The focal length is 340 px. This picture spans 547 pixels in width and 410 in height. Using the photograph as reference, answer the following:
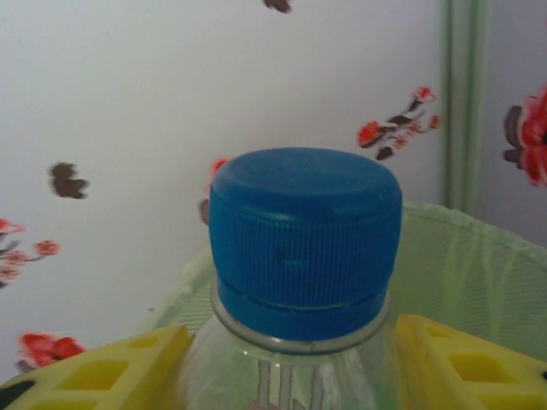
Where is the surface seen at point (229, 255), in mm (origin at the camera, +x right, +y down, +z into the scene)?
(-9, 10, 67)

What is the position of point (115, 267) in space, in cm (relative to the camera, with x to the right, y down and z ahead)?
(-18.7, 7.4, 40.9)

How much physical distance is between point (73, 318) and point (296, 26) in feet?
1.408

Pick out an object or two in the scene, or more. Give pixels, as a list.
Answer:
- clear blue-capped bottle (305, 231)

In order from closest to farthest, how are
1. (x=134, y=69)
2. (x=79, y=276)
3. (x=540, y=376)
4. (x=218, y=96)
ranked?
(x=540, y=376) → (x=134, y=69) → (x=218, y=96) → (x=79, y=276)

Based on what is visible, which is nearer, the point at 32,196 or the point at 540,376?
the point at 540,376

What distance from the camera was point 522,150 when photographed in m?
0.355

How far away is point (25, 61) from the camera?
0.905ft

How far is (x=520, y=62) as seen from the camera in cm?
31.2

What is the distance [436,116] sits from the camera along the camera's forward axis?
41.6 cm

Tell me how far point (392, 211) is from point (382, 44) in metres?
0.339

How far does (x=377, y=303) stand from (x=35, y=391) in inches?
2.61

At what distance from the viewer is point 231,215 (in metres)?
0.064

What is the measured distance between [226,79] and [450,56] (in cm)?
23.9

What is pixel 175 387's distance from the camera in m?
0.085

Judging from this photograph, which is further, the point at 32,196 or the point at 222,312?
the point at 32,196

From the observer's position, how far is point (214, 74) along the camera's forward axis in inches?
12.58

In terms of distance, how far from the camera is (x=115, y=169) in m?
0.344
